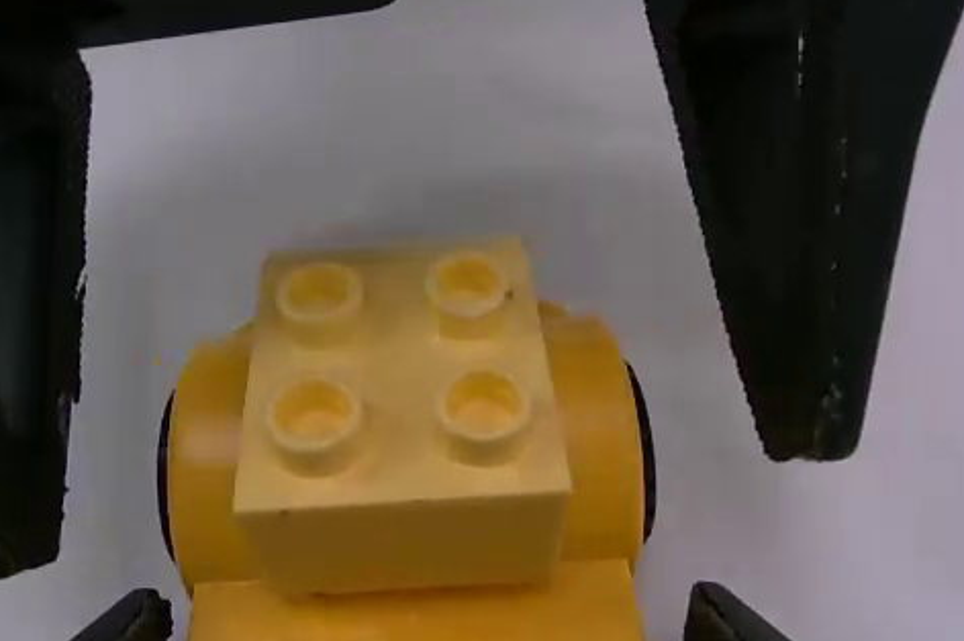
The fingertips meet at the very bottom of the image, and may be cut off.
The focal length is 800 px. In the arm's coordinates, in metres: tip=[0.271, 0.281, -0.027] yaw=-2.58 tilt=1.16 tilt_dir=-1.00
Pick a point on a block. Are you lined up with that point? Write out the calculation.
Block: at (403, 460)
Where the gripper would land, going straight down: (431, 635)
Gap right in the picture ~ -0.002 m
Gap up in the picture ~ 0.008 m
Picture right, in the arm's axes = (cos(yaw), sin(yaw)) = (cos(-2.58), sin(-2.58)) = (-0.846, -0.533)
Picture up, in the arm's axes = (-sin(yaw), cos(yaw)) = (0.533, -0.846)
Move = gap right * picture right + gap up * picture up = -0.002 * (-0.846, -0.533) + 0.008 * (0.533, -0.846) = (0.006, -0.006) m
Goal = tip + move = (0.271, 0.281) + (0.006, -0.006) = (0.277, 0.275) m
Length of the move = sqrt(0.006**2 + (-0.006)**2) = 0.008 m
Lined up (within 0.02 m)? 0.008 < 0.02, so yes
